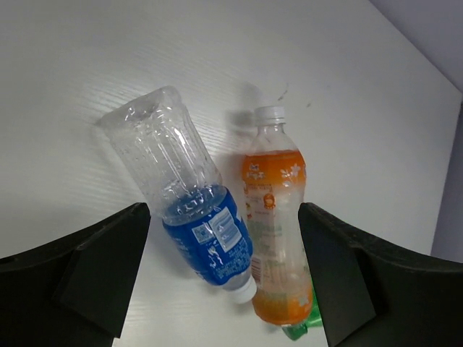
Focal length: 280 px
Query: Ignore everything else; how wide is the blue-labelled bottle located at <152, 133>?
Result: 5.6 cm
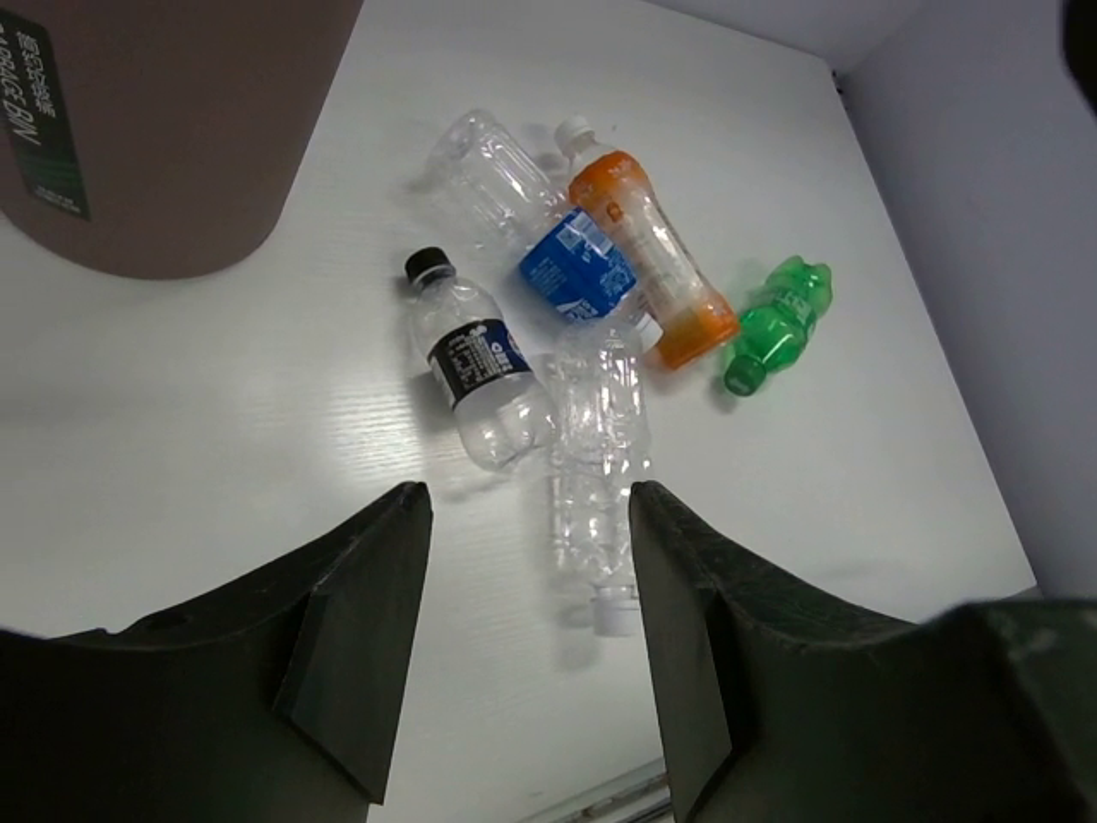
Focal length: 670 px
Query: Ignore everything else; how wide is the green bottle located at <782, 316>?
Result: 5.6 cm
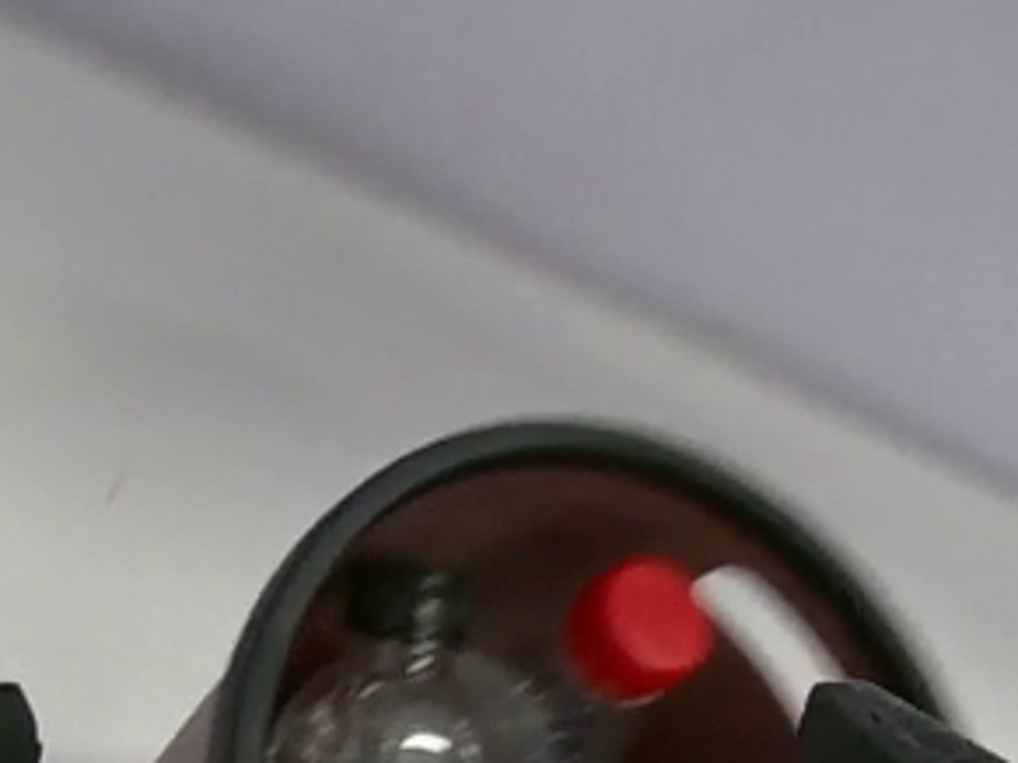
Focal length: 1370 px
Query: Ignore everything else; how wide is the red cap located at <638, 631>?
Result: 3.4 cm
